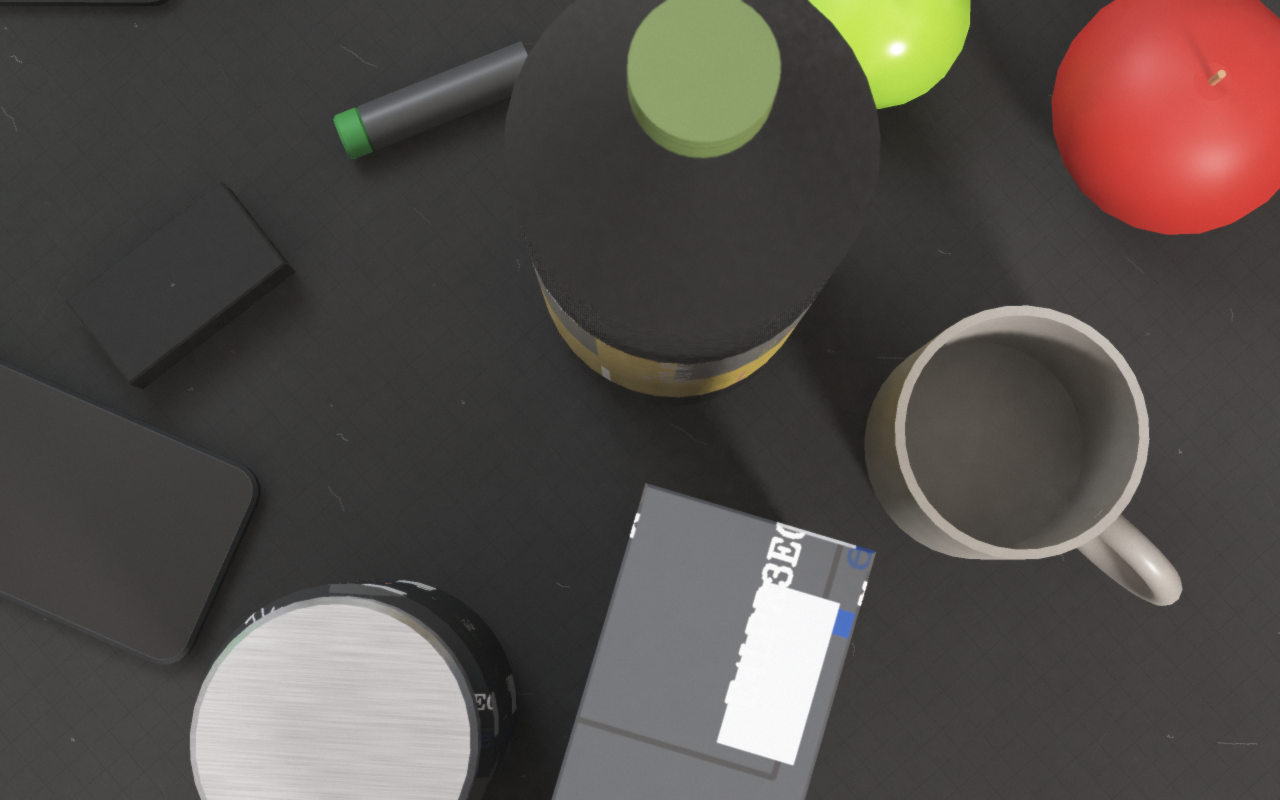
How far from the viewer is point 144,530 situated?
70.1 centimetres

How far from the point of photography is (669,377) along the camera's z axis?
0.602 m

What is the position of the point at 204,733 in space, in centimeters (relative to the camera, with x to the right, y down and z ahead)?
(-11.9, 9.1, 56.7)

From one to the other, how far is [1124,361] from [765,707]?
19.8 cm

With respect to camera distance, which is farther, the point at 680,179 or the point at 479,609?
the point at 479,609

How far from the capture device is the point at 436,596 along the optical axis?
65.7 cm

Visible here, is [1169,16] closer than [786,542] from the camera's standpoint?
No

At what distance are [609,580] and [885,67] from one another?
195 mm

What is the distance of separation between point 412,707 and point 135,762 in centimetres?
17.8

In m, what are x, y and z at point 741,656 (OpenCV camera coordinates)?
(0.024, 0.061, 0.497)

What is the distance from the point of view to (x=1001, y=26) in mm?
724

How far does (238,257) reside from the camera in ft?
2.280

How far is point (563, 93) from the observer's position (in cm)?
45.9

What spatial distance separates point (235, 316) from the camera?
0.712m

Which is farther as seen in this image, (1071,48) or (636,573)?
(1071,48)

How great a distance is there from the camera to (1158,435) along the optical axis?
2.339 ft

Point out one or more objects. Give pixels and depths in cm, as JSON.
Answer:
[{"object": "marker", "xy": [431, 101], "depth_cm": 70.4}]

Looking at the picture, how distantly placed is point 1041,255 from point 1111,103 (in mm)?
77
